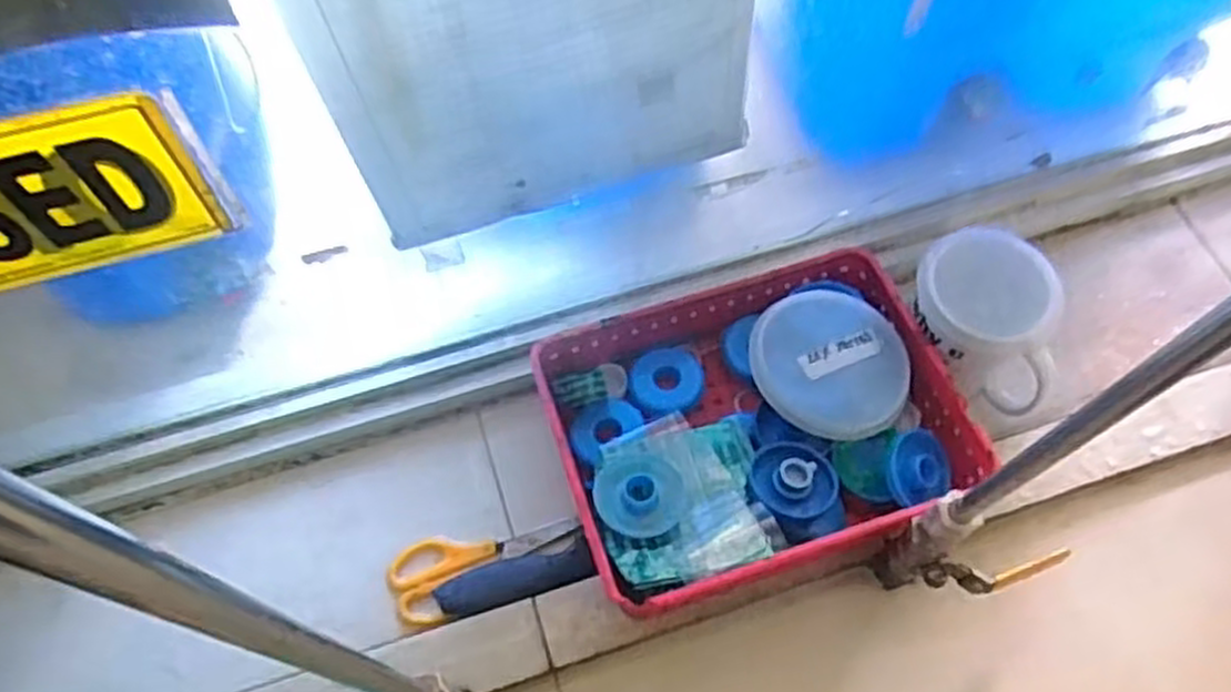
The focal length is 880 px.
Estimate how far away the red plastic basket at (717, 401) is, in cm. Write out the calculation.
Edges: (569, 486), (942, 362)
Physical size: about 27.0 cm
Apparent size = sqrt((942 - 569)^2 + (486 - 362)^2) = 393 px
Distance from the camera = focal length * physical size / apparent size = 880 * 27.0 / 393 = 60.5 cm
